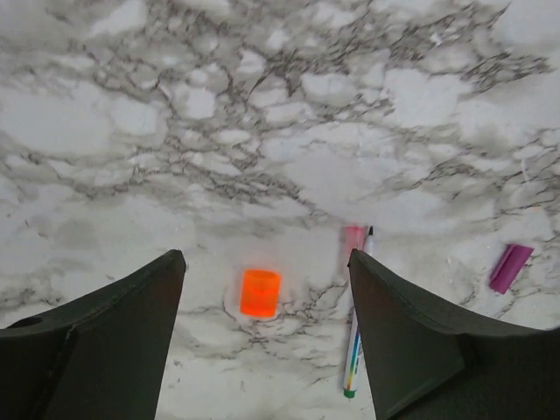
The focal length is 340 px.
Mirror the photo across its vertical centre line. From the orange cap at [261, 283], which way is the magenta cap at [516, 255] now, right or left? left
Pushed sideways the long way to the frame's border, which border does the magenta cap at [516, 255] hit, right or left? left
